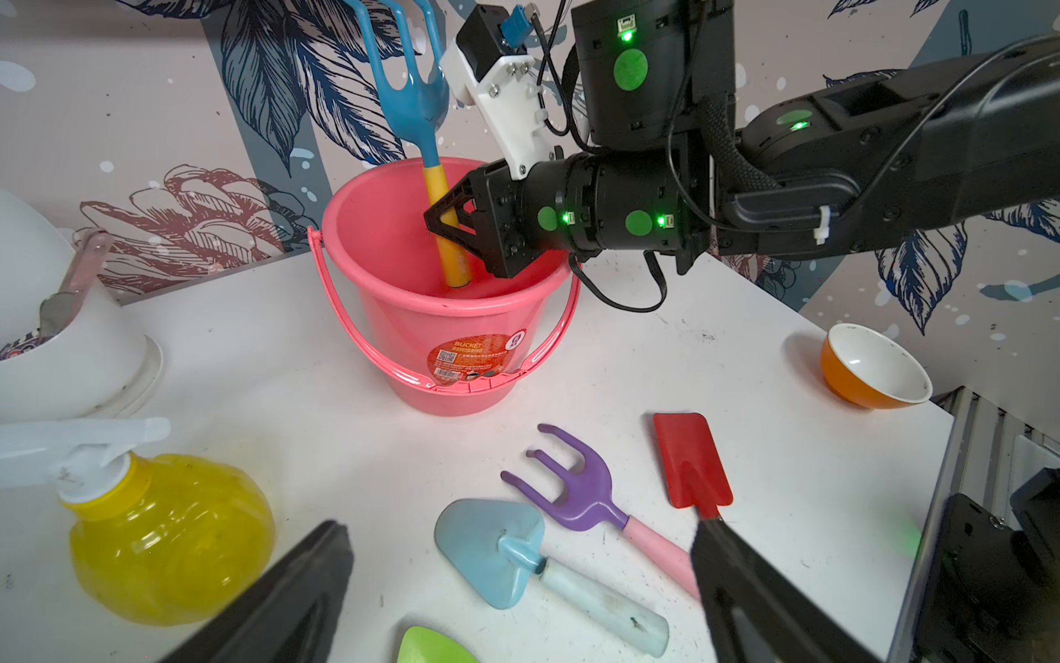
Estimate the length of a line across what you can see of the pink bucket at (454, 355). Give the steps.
Physical size: about 20.8 cm
Edge pixels: (323, 219), (540, 364)
Apparent size = sqrt((540 - 323)^2 + (364 - 219)^2) = 261 px
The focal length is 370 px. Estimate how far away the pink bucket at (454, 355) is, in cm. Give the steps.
Distance = focal length * physical size / apparent size = 370 * 20.8 / 261 = 29.5 cm
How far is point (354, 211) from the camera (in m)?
0.323
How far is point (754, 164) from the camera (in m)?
0.178
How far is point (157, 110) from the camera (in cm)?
39.7
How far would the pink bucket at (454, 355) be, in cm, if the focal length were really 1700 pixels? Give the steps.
Distance = focal length * physical size / apparent size = 1700 * 20.8 / 261 = 135.5 cm
